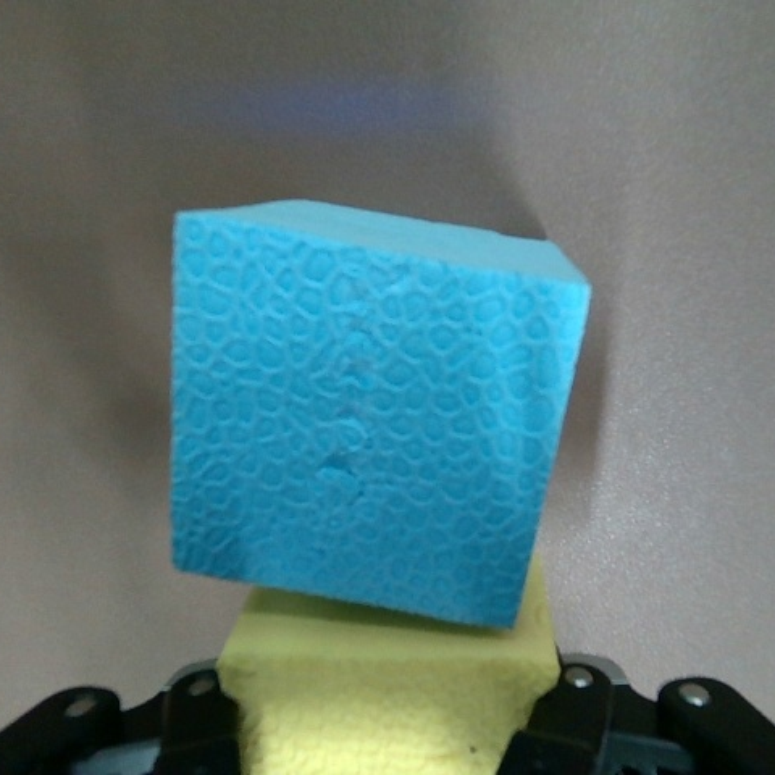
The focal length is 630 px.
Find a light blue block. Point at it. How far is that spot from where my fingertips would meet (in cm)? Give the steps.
Where the fingertips would meet: at (406, 617), depth ≈ 16.4 cm
Light blue block: at (373, 364), depth ≈ 9.1 cm
Ahead = object depth − fingertip depth = 9.1 − 16.4 = -7.3 cm
Right of the fingertips ≈ 0.0 cm
Down from the fingertips ≈ -6.4 cm
Total distance = √(ahead² + right² + down²) = √((-7.3)² + 0.0² + (-6.4)²) = 9.7 cm
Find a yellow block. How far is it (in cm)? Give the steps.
Pixel: (349, 690)
Opposite edges: (232, 697), (557, 662)
Size in pixels = √((557 − 232)² + (697 − 662)²) = 327 px
Physical size ≈ 5.6 cm
Depth = focal length × physical size ÷ size in pixels = 630 × 5.6 ÷ 327 = 10.8 cm
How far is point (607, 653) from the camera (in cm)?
17.8
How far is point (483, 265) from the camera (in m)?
0.09
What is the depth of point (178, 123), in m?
0.14
